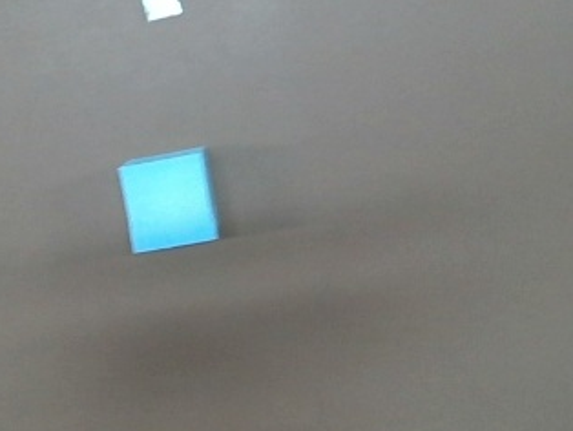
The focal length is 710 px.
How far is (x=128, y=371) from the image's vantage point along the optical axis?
56.3 centimetres

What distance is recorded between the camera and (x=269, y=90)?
1.739ft

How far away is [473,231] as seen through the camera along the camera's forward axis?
0.567 m

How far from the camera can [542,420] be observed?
60.3 centimetres

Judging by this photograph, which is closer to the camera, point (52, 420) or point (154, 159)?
point (154, 159)

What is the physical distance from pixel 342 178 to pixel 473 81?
0.395 feet

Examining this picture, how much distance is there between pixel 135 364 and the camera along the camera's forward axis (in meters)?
0.562

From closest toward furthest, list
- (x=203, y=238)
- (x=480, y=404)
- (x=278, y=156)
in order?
(x=203, y=238) < (x=278, y=156) < (x=480, y=404)

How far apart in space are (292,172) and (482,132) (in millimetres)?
146

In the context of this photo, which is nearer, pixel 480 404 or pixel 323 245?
pixel 323 245

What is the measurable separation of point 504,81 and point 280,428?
0.322 metres

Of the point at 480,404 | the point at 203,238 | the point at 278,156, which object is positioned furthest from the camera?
the point at 480,404

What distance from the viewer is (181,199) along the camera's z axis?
49.4 centimetres

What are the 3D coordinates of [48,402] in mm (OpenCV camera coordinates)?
(-194, 153, 561)

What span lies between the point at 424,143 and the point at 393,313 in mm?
135

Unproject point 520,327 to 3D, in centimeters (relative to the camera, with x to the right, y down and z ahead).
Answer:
(18.3, 8.8, 58.6)

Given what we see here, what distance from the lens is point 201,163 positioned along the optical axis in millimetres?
491

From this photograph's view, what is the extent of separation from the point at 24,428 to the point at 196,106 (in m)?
0.298

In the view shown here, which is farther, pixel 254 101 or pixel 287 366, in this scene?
pixel 287 366

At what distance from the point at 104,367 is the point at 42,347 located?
52mm

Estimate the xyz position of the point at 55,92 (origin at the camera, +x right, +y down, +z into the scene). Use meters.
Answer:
(-0.174, -0.093, 0.514)

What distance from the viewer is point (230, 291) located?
0.558 meters

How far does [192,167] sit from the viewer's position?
1.614 feet
